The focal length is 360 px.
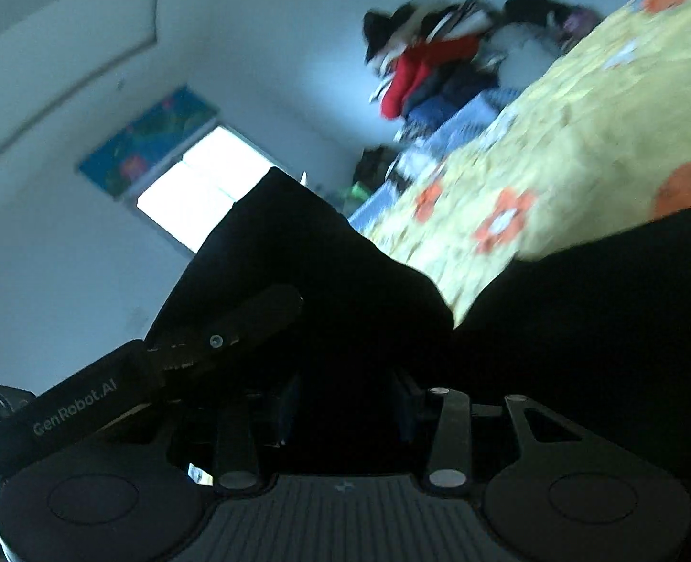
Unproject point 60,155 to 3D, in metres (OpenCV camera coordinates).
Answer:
(-2.317, -1.040, 2.075)

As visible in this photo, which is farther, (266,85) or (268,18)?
(266,85)

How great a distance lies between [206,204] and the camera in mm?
2549

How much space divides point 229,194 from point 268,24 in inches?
58.50

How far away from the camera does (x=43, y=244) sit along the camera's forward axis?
6.265ft

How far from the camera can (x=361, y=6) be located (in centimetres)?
194.7

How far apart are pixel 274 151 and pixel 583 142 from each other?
9.483 feet

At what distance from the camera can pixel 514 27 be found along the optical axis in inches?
55.08

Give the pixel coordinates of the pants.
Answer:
[329, 267]

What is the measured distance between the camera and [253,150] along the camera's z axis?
2.82m

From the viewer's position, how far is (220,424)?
7.4cm

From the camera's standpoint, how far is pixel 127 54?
6.805 feet

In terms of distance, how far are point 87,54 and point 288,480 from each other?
310.4 centimetres

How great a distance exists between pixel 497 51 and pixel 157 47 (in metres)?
2.69

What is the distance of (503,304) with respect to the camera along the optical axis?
0.22 m

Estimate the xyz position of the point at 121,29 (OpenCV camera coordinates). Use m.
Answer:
(-1.741, -1.971, 1.828)

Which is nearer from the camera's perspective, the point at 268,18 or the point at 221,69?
the point at 268,18

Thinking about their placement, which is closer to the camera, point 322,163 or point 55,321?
point 55,321

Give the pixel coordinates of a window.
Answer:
[205,186]
